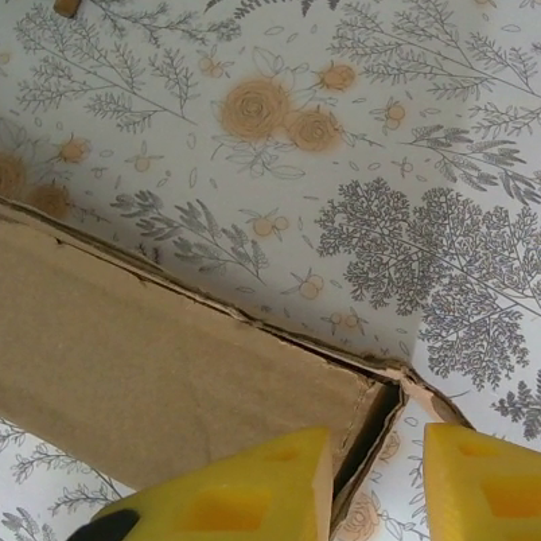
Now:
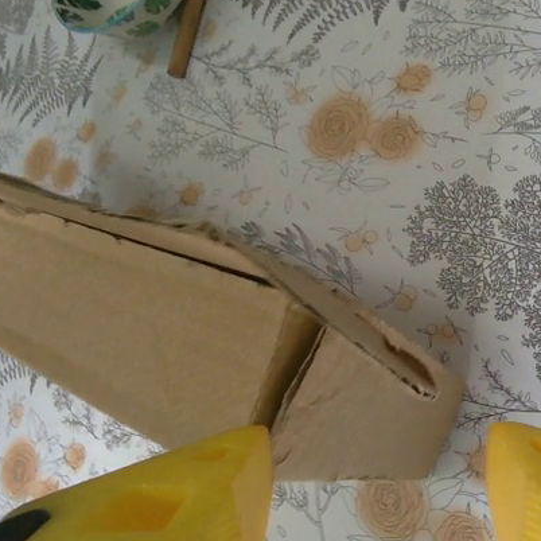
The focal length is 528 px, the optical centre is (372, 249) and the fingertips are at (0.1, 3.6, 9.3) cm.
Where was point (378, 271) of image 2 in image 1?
[286, 258]
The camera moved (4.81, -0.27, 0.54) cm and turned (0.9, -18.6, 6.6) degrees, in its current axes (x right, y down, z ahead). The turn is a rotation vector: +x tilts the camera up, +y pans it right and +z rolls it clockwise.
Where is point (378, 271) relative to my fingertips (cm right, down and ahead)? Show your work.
Match in image 1: (286, 258)
Lens distortion: small
With the camera's turn undone = (286, 258) rotated by (-0.9, 18.6, -6.6) degrees = (461, 266)
Parallax in x = 461 - 378 = 83 px
Pixels from centre = 461 - 372 = 89 px
Depth = (focal length × move right - pixels from centre × move ahead) / parallax = (528 × 4.81 - 89 × 0.54) / 83 = (2539.68 - 48.06) / 83 = 2491.62 / 83 = 30.0 cm
Right of the camera = (x - centre x) × depth / focal length = (378 - 372) × 30.0 / 528 = 0.3 cm
Down from the camera = (y - centre y) × depth / focal length = (271 - 249) × 30.0 / 528 = 1.2 cm
From the fingertips = (right, down, depth) - fingertips = (0.3, 1.2, 30.0) - (0.1, 3.6, 9.3) = (0.2, -2.4, 20.7) cm
If I closed now, would that point be between the fingertips? no
